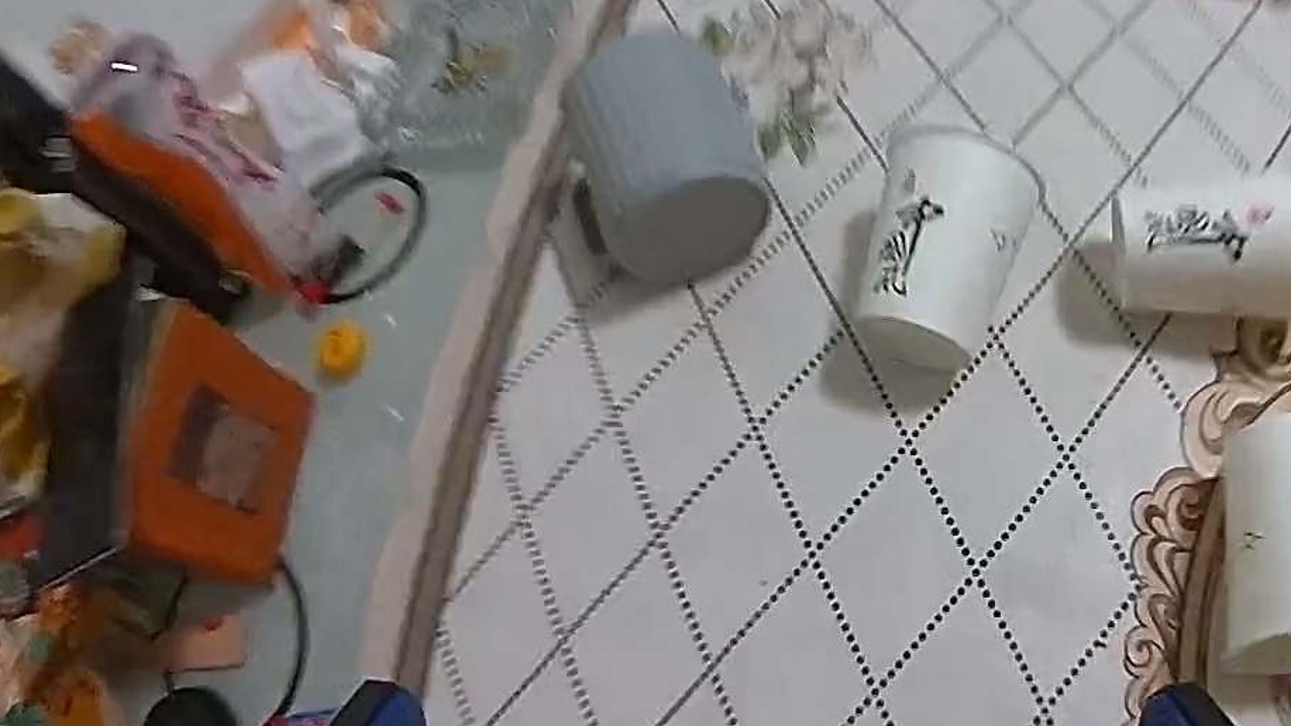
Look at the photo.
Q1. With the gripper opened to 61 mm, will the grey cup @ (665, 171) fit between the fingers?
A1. No.

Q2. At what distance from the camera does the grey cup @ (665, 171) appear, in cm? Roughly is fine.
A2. 36 cm.

